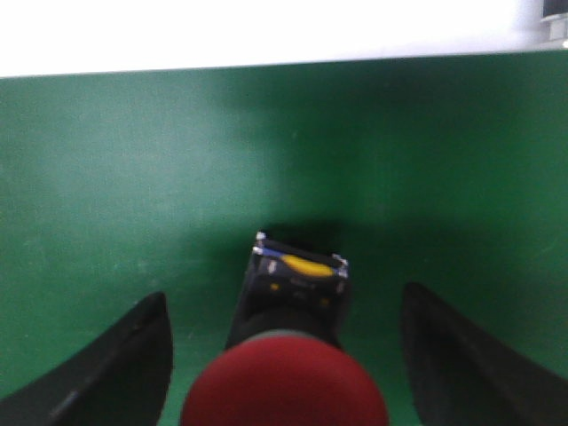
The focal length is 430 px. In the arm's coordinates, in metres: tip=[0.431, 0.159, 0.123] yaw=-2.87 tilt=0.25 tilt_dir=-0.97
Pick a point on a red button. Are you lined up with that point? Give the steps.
Red button: pixel (287, 390)
Spot straight below the gripper: (289, 321)
Offset right in the picture: about 0.003 m
Offset up in the picture: about 0.002 m
Picture right, in the arm's axes = (cos(yaw), sin(yaw)) = (cos(-2.87), sin(-2.87)) = (-0.963, -0.268)
Picture up, in the arm's axes = (-sin(yaw), cos(yaw)) = (0.268, -0.963)
Move = offset right * picture right + offset up * picture up = 0.003 * (-0.963, -0.268) + 0.002 * (0.268, -0.963) = (-0.002, -0.003) m
Target = tip + move = (0.431, 0.159) + (-0.002, -0.003) = (0.429, 0.156) m
Distance to move = sqrt((-0.002)^2 + (-0.003)^2) = 0.004 m
Lined up (within 0.02 m)? 0.004 < 0.02, so yes
